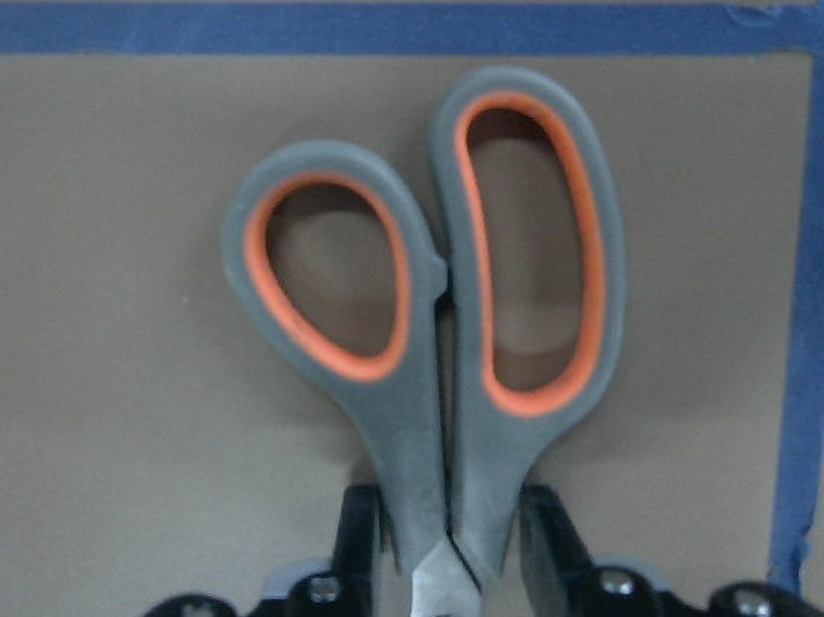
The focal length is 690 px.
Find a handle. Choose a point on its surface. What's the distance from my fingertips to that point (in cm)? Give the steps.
Where the fingertips would meet: pixel (448, 529), depth ≈ 16.0 cm
Handle: pixel (507, 425), depth ≈ 14.2 cm
Forward = object depth − fingertip depth = 14.2 − 16.0 = -1.8 cm
Right of the fingertips ≈ 1.1 cm
Down from the fingertips ≈ -2.8 cm
Distance = √(forward² + right² + down²) = √((-1.8)² + 1.1² + (-2.8)²) = 3.5 cm
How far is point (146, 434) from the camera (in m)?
0.152
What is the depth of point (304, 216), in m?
0.144
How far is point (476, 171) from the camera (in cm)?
14.2
